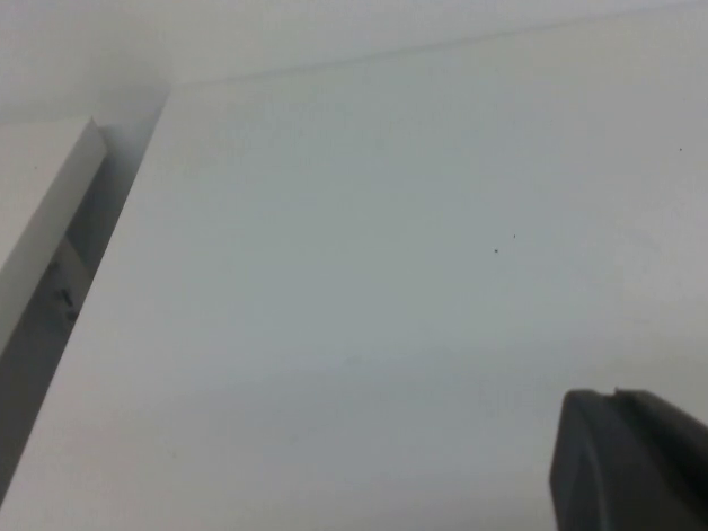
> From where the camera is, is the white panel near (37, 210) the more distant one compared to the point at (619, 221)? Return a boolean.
True
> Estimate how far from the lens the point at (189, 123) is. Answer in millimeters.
Maybe 460 mm.
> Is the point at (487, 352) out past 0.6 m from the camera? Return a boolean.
False
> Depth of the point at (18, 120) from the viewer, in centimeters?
About 52.7 cm.
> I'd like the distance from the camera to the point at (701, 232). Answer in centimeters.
Estimated at 30.4 cm.
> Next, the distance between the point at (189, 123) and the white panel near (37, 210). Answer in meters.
Roughly 0.114 m in a straight line.
